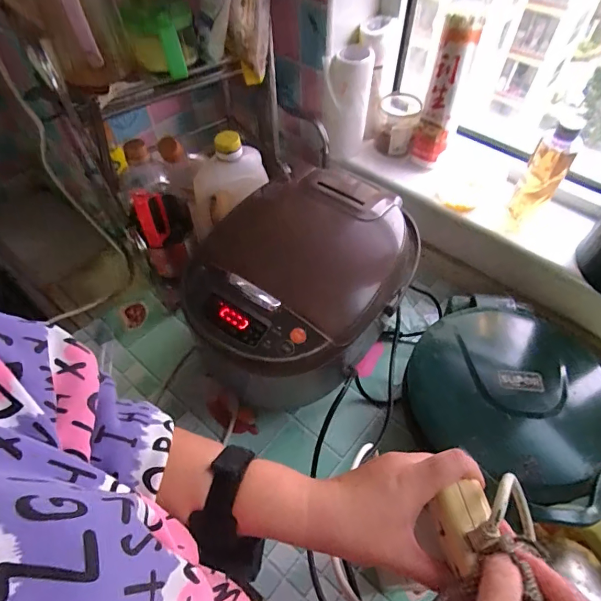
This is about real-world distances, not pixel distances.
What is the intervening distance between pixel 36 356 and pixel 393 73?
810 mm

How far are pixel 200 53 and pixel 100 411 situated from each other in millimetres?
529

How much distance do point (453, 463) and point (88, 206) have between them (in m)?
0.882

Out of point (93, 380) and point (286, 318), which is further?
point (286, 318)

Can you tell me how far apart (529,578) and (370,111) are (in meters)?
0.772

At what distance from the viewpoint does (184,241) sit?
75.2 centimetres

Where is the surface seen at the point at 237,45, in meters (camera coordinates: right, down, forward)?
(-0.090, -0.362, 0.596)

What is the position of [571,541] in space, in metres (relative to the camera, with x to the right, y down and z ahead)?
(0.339, 0.301, 0.524)

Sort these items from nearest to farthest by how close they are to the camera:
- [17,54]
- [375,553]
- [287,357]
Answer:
[375,553]
[287,357]
[17,54]

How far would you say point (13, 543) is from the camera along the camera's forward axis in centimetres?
17.0

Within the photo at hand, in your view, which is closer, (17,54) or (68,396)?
(68,396)

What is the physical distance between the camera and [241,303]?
53.0 cm

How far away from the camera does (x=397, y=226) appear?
0.595 metres

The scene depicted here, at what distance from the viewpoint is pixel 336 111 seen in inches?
31.03

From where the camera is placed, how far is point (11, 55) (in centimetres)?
64.4

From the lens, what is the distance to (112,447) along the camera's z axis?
307 millimetres

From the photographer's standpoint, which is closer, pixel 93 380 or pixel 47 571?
pixel 47 571

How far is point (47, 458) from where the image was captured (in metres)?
0.247

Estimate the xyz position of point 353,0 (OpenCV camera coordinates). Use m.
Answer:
(0.088, -0.504, 0.704)

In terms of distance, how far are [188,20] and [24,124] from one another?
59.4 centimetres

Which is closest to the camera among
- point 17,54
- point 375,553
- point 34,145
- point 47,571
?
point 47,571

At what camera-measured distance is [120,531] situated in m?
0.198

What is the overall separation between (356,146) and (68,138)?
0.557 metres
